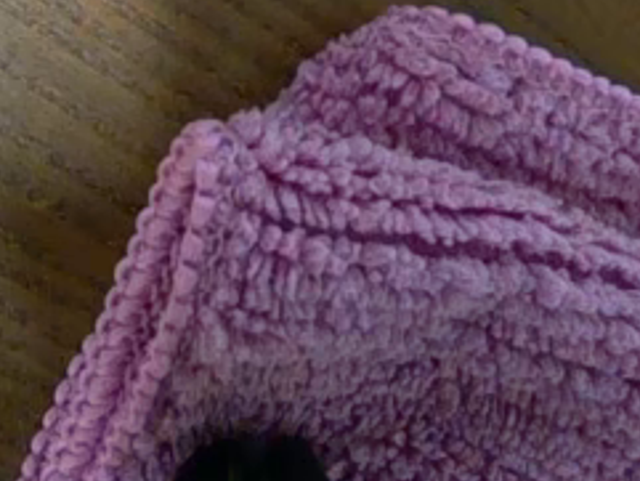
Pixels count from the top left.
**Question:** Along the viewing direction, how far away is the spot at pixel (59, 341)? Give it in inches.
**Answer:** 3.6in or so.

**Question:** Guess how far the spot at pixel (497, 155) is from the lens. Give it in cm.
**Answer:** Somewhere near 9.9cm.

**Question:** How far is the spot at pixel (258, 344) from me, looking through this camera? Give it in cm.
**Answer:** Maybe 8.5cm.

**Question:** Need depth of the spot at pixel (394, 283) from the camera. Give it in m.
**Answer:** It's 0.089m away.

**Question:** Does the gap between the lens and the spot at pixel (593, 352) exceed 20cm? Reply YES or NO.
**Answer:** NO.

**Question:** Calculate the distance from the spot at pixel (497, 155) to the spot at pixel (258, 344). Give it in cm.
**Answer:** Roughly 3.6cm.

